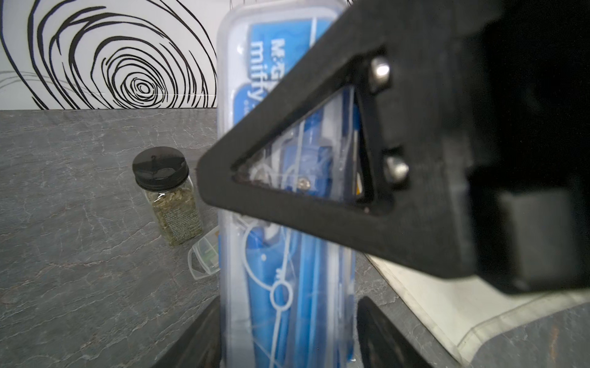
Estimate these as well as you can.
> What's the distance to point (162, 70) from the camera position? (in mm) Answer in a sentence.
Along the camera's viewing axis, point (162, 70) is 403 mm out.
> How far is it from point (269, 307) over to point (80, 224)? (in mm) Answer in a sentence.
The actual distance between point (269, 307) and point (80, 224) is close to 288 mm.
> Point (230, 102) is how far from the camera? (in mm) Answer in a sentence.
In this image, the depth of point (230, 102) is roughly 77 mm.
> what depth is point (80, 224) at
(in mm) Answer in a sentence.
The photo places point (80, 224) at a depth of 238 mm.
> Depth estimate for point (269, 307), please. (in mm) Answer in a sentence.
Point (269, 307) appears at a camera distance of 75 mm.
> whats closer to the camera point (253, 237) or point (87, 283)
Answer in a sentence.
Comparing point (253, 237) with point (87, 283), the nearer to the camera is point (253, 237).
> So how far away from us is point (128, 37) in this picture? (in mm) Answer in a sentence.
The distance from the camera to point (128, 37) comes out to 355 mm.
